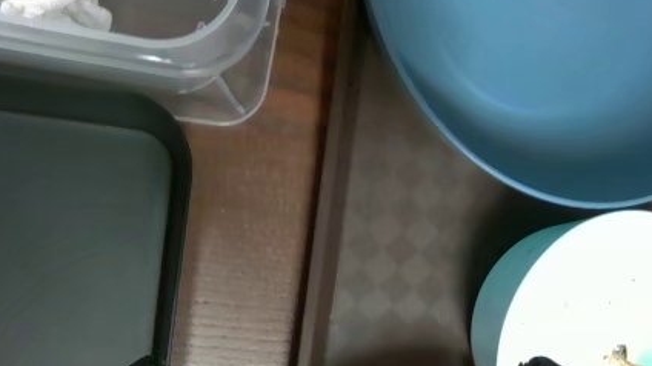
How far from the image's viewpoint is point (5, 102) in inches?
7.56

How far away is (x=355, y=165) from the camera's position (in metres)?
0.224

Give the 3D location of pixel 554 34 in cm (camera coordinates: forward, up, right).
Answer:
(24.3, 7.2, 11.2)

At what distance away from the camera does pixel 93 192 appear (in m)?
0.201

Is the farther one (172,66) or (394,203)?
(394,203)

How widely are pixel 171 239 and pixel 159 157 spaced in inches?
1.32

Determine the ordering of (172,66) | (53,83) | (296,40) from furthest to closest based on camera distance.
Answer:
(296,40), (53,83), (172,66)

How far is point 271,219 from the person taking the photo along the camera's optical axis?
0.217 meters

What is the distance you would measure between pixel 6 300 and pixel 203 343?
7.7 cm

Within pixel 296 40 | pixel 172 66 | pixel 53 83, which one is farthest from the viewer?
pixel 296 40

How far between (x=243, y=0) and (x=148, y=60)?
2.5cm

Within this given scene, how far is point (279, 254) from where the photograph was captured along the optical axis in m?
0.218

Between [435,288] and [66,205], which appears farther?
[435,288]

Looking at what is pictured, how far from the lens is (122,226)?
0.203 metres

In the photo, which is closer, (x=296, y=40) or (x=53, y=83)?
(x=53, y=83)

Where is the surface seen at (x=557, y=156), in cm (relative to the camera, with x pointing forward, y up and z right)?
(22.9, 1.2, 10.8)

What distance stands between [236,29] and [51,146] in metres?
0.121

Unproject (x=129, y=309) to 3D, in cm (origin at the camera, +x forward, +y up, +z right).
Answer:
(20.4, -5.2, -8.0)

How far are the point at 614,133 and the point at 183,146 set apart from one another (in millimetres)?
201

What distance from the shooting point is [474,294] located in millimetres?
236

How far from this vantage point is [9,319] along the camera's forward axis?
0.639 ft

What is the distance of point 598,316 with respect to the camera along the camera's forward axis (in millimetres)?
237
